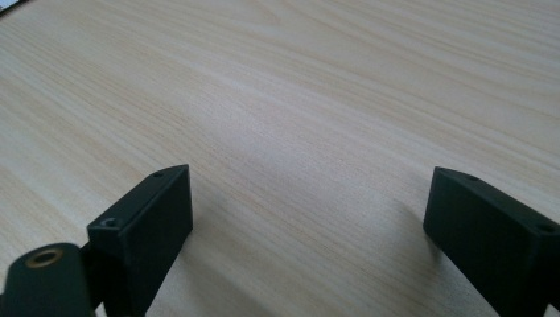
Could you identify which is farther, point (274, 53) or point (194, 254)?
point (274, 53)

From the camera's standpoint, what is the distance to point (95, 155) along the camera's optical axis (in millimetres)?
117

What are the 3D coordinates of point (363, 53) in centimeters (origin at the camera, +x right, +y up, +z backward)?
(4.2, 5.3, -14.4)

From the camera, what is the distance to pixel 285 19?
15.6cm

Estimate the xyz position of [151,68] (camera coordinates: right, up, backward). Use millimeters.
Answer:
(-63, 44, -139)

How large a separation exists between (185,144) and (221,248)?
0.151 ft

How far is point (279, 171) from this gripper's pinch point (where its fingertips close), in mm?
9

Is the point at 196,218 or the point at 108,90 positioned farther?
the point at 108,90

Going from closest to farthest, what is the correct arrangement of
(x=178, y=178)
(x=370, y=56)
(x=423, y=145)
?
(x=178, y=178), (x=423, y=145), (x=370, y=56)

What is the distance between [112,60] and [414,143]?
0.483 ft

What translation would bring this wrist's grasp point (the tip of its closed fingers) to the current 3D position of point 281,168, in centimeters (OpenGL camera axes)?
(-0.8, 0.3, -0.1)

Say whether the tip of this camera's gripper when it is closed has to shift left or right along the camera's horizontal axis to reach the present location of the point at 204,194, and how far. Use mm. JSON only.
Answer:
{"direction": "left", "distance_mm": 37}

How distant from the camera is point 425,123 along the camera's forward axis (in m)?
0.124

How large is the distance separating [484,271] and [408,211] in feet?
0.121

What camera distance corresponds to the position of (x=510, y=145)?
0.119 m

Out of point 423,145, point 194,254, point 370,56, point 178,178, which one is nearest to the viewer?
point 178,178

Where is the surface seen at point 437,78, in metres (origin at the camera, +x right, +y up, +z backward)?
(0.076, 0.038, -0.136)

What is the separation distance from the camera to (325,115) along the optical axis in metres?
0.126

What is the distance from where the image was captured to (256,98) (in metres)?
0.130

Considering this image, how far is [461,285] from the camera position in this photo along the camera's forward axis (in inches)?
3.66

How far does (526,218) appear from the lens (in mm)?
62

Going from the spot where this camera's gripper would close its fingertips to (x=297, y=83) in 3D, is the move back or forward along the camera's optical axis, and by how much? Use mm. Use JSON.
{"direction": "forward", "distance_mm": 22}

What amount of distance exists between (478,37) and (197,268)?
17.5cm

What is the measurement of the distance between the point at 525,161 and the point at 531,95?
0.038 m

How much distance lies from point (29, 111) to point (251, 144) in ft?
0.331

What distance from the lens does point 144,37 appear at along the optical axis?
0.150m
